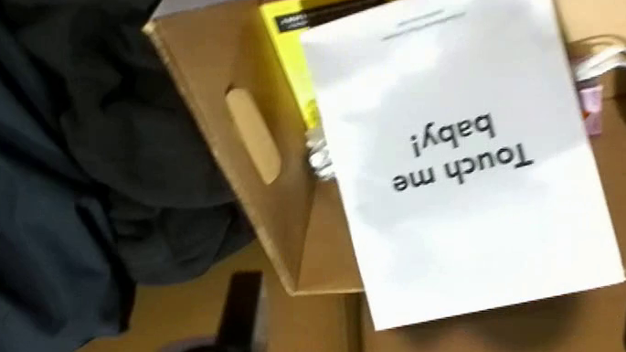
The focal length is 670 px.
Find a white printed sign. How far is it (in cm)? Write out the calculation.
Location: (466, 173)
Opposite edges: (338, 181), (582, 117)
Size in pixels = √((582 − 338)² + (181 − 117)²) = 252 px
Actual size ≈ 22.9 cm
Depth = focal length × actual size / size in pixels = 670 × 22.9 / 252 = 60.9 cm
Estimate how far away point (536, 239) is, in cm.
60.5
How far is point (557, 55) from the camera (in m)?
0.596
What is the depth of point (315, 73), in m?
0.654
